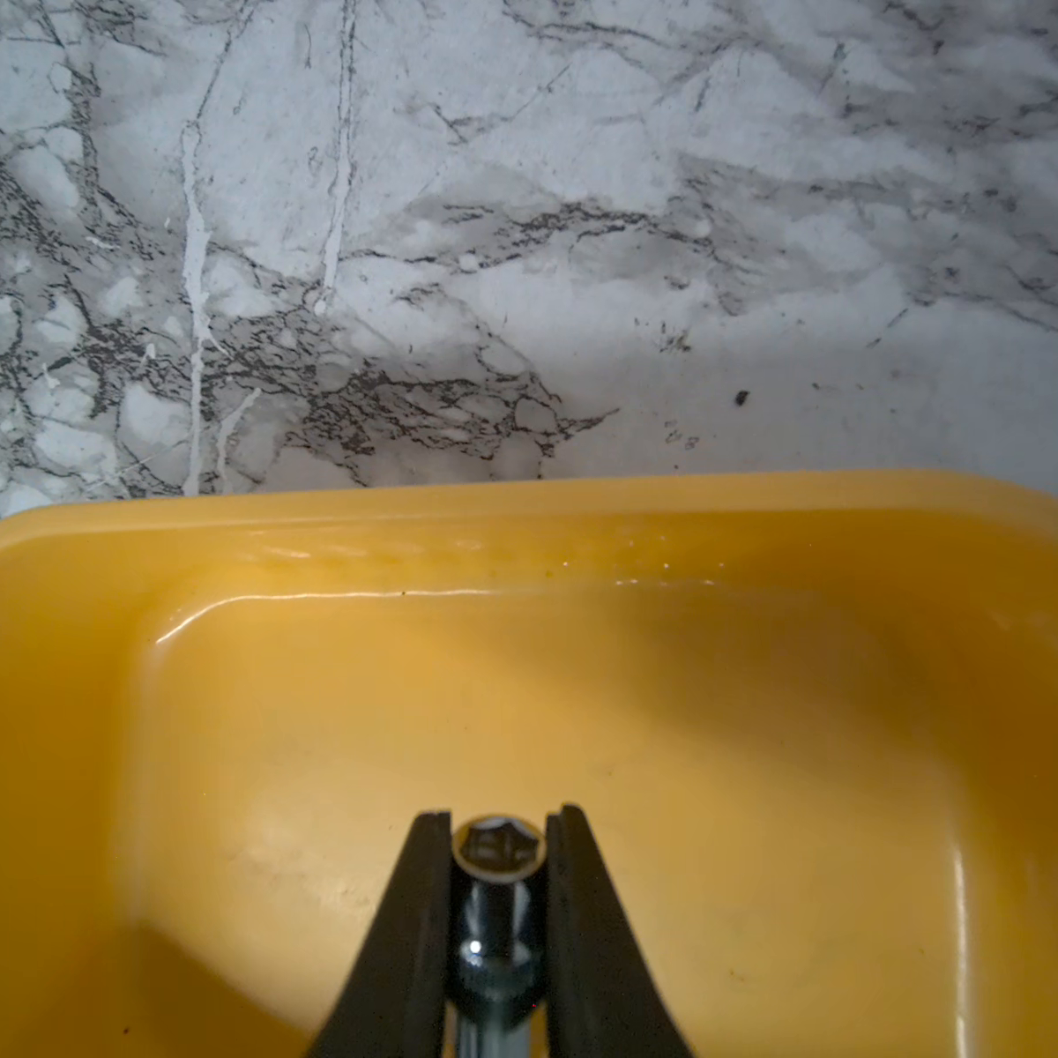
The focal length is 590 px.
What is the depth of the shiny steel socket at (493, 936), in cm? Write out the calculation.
Real span ~ 1.1 cm
Edges: (451, 936), (543, 937)
Span in the image = sqrt((543 - 451)**2 + (937 - 936)**2) = 92 px
Depth = focal length * real span / span in the image = 590 * 1.1 / 92 = 7.1 cm
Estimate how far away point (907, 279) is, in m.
0.150
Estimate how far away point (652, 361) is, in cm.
16.0
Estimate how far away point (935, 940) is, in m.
0.133
